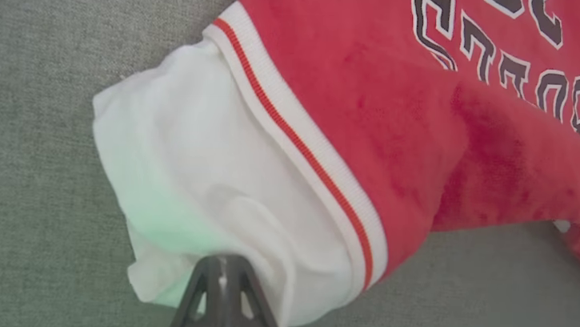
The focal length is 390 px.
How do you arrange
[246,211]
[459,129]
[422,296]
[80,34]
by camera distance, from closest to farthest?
[246,211]
[80,34]
[459,129]
[422,296]

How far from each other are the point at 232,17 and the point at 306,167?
2.29 inches

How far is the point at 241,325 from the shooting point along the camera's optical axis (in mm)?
69

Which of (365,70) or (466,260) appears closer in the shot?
(365,70)

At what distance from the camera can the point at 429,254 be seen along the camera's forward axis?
207 millimetres

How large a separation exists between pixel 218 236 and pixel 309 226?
3.2cm

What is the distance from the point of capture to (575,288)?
0.273 metres

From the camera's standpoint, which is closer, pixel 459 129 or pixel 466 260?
pixel 459 129

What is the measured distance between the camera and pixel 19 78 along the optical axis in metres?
0.119

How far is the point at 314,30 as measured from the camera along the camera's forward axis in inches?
5.99

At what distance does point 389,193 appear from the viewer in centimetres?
13.4

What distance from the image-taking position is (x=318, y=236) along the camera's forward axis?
11.8 centimetres

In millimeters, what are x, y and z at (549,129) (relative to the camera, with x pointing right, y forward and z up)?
(105, 177, 13)

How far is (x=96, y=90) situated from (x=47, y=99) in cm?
1.6

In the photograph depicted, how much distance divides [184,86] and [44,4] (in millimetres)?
59

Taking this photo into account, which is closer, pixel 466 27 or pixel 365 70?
pixel 365 70

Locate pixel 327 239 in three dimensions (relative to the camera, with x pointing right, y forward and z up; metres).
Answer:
(0.011, 0.120, -0.023)

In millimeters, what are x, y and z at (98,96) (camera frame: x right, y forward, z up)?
(-60, 118, 21)

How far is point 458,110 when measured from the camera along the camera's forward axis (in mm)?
163

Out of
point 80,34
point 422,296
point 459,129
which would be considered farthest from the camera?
point 422,296

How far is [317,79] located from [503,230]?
0.519 ft

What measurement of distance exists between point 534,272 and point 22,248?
273 mm

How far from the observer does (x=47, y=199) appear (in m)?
0.121
